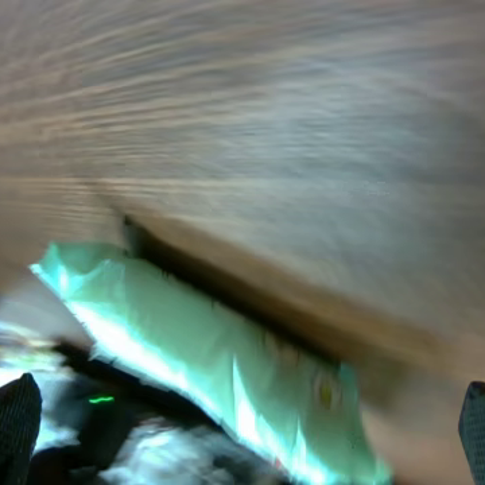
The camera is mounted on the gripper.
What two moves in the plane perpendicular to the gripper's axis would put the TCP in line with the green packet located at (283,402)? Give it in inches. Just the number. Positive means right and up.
(+0.4, -0.9)

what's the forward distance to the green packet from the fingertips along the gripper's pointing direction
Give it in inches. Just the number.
0.9

